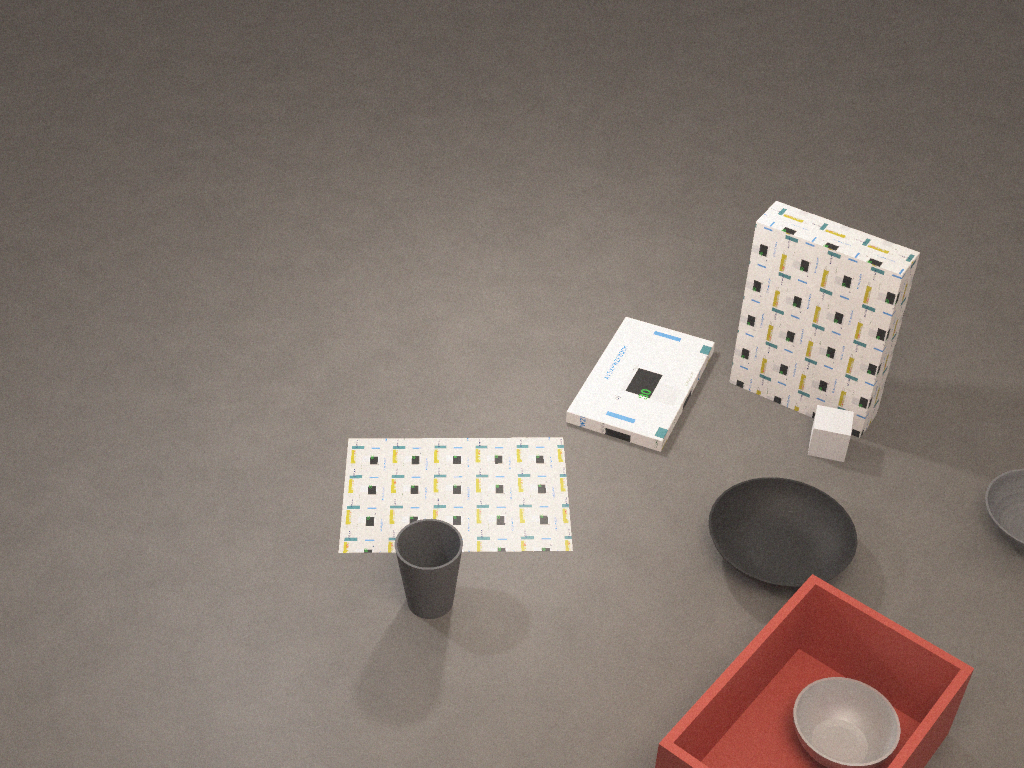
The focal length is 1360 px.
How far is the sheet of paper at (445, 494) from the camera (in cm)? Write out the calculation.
True span ≈ 29.5 cm
Edges: (344, 495), (567, 494)
Span in pixels = sqrt((567 - 344)^2 + (495 - 494)^2) = 223 px
Depth = focal length * true span / span in pixels = 1360 * 29.5 / 223 = 179.9 cm
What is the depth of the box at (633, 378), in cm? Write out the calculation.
True span ≈ 14.6 cm
Edges: (599, 360), (684, 405)
Span in pixels = sqrt((684 - 599)^2 + (405 - 360)^2) = 96 px
Depth = focal length * true span / span in pixels = 1360 * 14.6 / 96 = 206.8 cm
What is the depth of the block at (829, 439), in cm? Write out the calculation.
True span ≈ 6.8 cm
Edges: (826, 458), (835, 409)
Span in pixels = sqrt((835 - 826)^2 + (458 - 409)^2) = 50 px
Depth = focal length * true span / span in pixels = 1360 * 6.8 / 50 = 185.0 cm
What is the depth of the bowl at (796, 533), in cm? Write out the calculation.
True span ≈ 18.2 cm
Edges: (710, 533), (855, 533)
Span in pixels = 855 - 710 = 145 px
Depth = focal length * true span / span in pixels = 1360 * 18.2 / 145 = 170.7 cm
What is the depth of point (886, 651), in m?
1.517
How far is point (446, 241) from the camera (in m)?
2.236
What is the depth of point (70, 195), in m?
2.314
